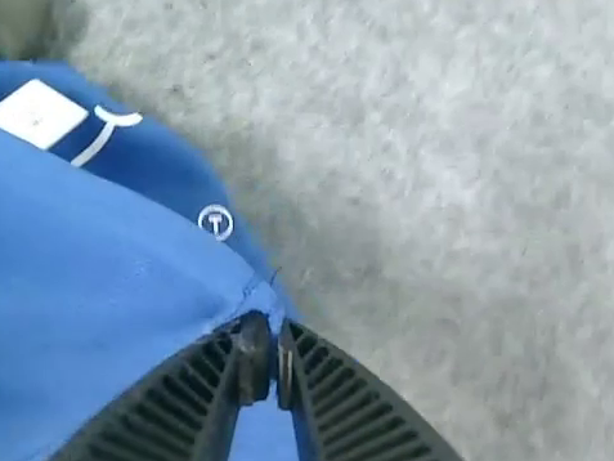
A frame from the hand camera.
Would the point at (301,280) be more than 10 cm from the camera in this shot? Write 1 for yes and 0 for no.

1

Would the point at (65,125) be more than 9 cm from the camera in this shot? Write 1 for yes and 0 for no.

1

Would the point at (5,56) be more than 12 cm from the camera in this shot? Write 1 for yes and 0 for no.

1

